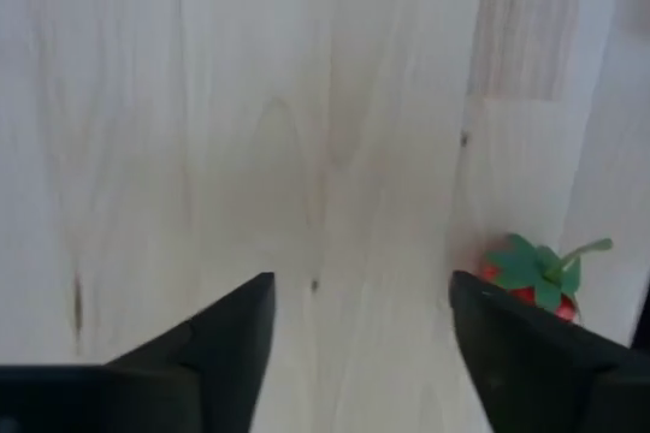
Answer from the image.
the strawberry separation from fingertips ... 6.4 centimeters
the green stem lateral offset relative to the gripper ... 10.0 centimeters right
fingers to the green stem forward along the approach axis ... 4.1 centimeters
